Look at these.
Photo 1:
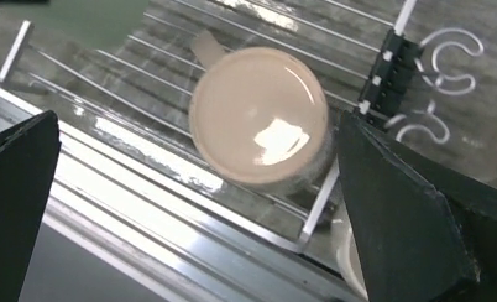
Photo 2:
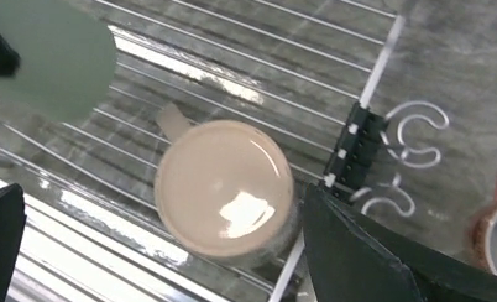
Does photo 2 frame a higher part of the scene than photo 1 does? Yes.
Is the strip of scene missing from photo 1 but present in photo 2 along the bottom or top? Top.
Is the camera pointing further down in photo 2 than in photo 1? No.
